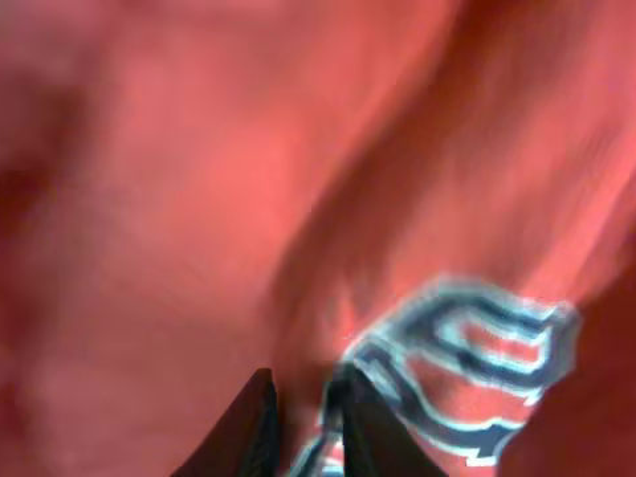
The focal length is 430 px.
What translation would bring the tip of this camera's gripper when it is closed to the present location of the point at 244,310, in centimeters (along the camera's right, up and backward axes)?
(-1.9, 1.3, -2.9)

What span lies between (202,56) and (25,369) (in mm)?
107

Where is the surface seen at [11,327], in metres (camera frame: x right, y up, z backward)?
(-0.094, -0.027, -0.129)

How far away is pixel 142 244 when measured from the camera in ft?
0.415

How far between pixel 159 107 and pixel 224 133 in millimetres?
21

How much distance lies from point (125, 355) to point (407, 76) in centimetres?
11.3

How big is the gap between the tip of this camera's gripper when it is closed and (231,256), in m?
0.048

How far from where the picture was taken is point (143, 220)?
0.127m

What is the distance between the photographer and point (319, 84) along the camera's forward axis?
0.124 metres

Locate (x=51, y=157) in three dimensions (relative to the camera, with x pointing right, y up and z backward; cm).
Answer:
(-8.1, 2.5, -12.9)

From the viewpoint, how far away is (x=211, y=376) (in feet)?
0.400

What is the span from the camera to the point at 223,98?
0.125 meters

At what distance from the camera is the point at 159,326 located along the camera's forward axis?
0.124 meters

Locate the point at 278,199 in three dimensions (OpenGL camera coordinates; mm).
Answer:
(-11, 11, -126)

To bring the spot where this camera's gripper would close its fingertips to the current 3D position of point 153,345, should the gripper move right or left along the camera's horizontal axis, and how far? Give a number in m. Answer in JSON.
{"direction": "left", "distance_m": 0.046}

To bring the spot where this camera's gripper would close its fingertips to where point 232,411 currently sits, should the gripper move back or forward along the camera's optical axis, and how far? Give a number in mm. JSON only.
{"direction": "back", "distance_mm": 22}

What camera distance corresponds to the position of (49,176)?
13.0 centimetres

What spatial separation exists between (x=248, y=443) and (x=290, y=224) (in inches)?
2.82

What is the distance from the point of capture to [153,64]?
0.408ft

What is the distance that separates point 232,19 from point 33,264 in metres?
0.095

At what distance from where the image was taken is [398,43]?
0.391 feet

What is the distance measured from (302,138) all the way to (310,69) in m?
0.020
